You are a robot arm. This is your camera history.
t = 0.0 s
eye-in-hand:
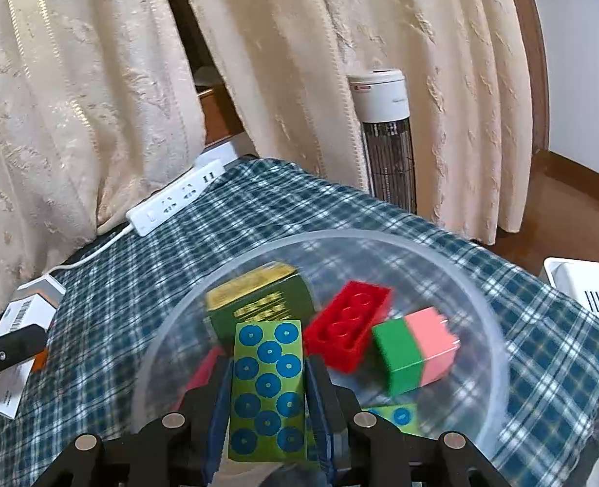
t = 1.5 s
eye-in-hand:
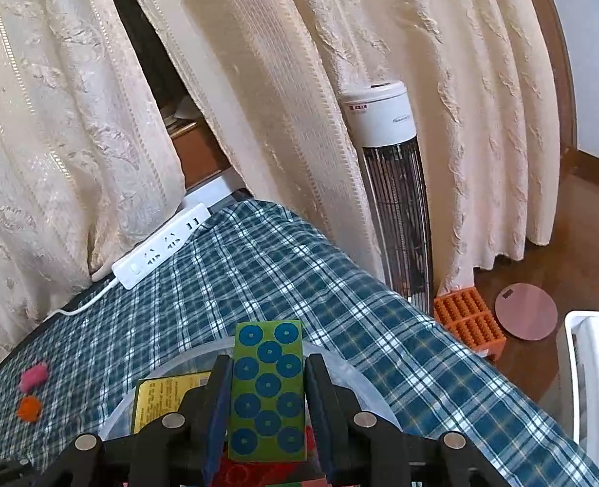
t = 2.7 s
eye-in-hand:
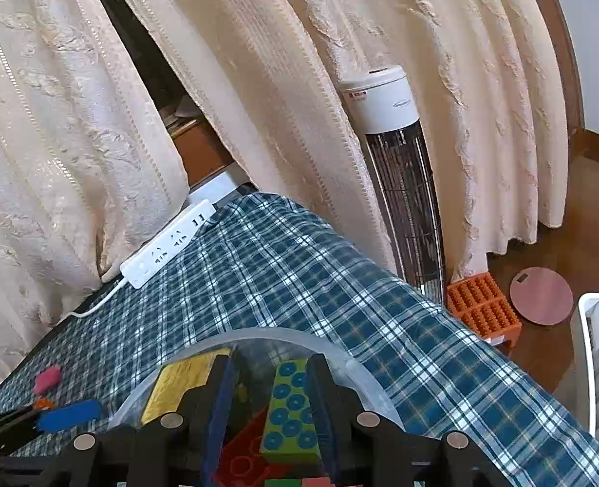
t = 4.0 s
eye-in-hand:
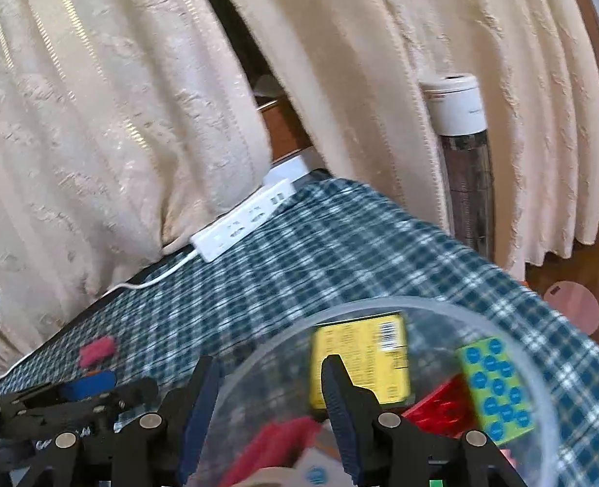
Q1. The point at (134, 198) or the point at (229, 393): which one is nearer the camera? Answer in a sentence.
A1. Looking at the point at (134, 198) and the point at (229, 393), what sits nearer the lens is the point at (229, 393).

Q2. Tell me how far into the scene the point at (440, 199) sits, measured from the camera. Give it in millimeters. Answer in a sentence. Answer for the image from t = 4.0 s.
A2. Relative to the camera, the point at (440, 199) sits at a depth of 498 millimeters.

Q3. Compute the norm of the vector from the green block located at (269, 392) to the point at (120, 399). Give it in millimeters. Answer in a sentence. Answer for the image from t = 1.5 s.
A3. The vector from the green block located at (269, 392) to the point at (120, 399) has a length of 224 millimeters.

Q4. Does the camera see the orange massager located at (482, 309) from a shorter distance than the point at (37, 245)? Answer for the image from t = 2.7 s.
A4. No.

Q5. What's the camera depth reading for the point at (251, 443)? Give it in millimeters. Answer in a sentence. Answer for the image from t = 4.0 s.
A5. The camera depth at the point at (251, 443) is 170 millimeters.

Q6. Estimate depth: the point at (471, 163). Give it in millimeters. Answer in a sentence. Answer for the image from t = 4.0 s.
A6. The point at (471, 163) appears at a camera distance of 495 millimeters.

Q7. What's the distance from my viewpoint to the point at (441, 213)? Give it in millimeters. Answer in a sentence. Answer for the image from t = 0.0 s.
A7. The camera sees the point at (441, 213) at a depth of 864 millimeters.

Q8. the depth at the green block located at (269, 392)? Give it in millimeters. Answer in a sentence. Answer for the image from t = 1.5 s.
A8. Along the camera's viewing axis, the green block located at (269, 392) is 105 millimeters out.

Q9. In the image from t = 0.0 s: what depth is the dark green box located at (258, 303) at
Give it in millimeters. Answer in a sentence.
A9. The dark green box located at (258, 303) has a depth from the camera of 173 millimeters.

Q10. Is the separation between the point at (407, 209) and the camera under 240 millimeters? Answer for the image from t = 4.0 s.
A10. No.

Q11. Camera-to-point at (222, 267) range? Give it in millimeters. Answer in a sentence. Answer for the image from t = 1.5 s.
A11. The camera is separated from the point at (222, 267) by 362 millimeters.

